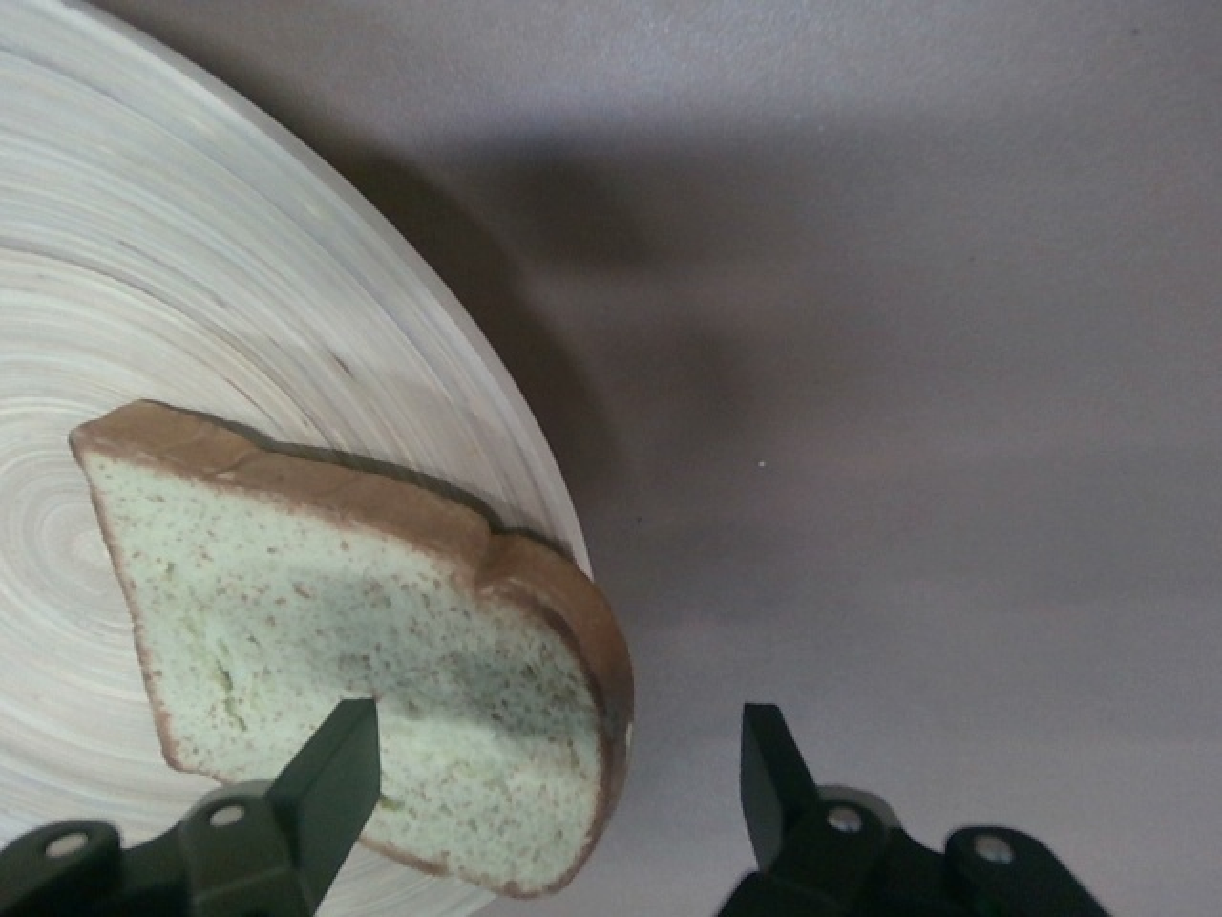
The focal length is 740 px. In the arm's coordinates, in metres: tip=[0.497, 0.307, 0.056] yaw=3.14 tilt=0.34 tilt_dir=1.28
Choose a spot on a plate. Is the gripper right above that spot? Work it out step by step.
Plate: pixel (172, 287)
Going straight down, the gripper lands at: (567, 730)
Error right in the image ≈ -0.094 m
Error up in the image ≈ 0.089 m
Image right, in the arm's axes = (cos(yaw), sin(yaw)) = (cos(3.14), sin(3.14)) = (-1.000, 0.002)
Image up, in the arm's axes = (-sin(yaw), cos(yaw)) = (-0.002, -1.000)
Move = error right × image right + error up × image up = -0.094 × (-1.000, 0.002) + 0.089 × (-0.002, -1.000) = (0.094, -0.089) m
New position = tip + move = (0.497, 0.307) + (0.094, -0.089) = (0.591, 0.218) m
Length of the move = √(0.094² + (-0.089)²) = 0.129 m
Lined up (within 0.02 m)? 0.129 ≥ 0.02, so no
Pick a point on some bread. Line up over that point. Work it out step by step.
Bread: pixel (365, 614)
Going straight down, the gripper lands at: (567, 730)
Error right in the image ≈ -0.048 m
Error up in the image ≈ 0.020 m
Image right, in the arm's axes = (cos(yaw), sin(yaw)) = (cos(3.14), sin(3.14)) = (-1.000, 0.002)
Image up, in the arm's axes = (-sin(yaw), cos(yaw)) = (-0.002, -1.000)
Move = error right × image right + error up × image up = -0.048 × (-1.000, 0.002) + 0.020 × (-0.002, -1.000) = (0.048, -0.020) m
New position = tip + move = (0.497, 0.307) + (0.048, -0.020) = (0.545, 0.287) m
Length of the move = √(0.048² + (-0.020)²) = 0.052 m
Lined up before the move (within 0.02 m)? 0.052 ≥ 0.02, so no
